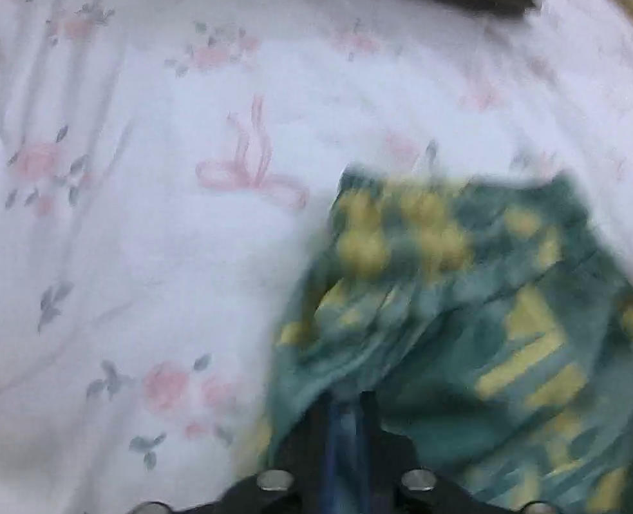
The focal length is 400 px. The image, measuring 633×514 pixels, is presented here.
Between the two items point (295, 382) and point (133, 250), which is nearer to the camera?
point (295, 382)

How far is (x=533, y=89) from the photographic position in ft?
0.878

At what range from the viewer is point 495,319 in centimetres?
14.2

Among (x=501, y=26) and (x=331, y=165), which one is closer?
(x=331, y=165)

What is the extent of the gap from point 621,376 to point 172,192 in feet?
0.776

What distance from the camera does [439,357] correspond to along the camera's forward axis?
13.3cm

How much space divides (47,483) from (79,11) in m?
0.268

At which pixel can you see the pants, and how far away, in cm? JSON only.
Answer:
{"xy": [468, 313], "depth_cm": 14.1}

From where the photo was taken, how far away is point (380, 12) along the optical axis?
0.255 meters

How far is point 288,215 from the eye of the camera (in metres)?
0.180

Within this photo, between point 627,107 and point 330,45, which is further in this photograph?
point 627,107

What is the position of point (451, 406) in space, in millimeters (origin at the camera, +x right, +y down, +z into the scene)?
(47, 51, 125)

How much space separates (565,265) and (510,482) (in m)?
0.107

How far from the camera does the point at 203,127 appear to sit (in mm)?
187

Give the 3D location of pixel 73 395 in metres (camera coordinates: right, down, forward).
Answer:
(-0.097, 0.051, 0.127)

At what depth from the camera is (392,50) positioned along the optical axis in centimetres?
24.3

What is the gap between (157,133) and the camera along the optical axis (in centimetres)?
17.9

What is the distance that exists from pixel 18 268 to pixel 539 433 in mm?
233

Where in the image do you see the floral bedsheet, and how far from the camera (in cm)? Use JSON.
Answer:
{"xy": [81, 210], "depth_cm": 15.6}
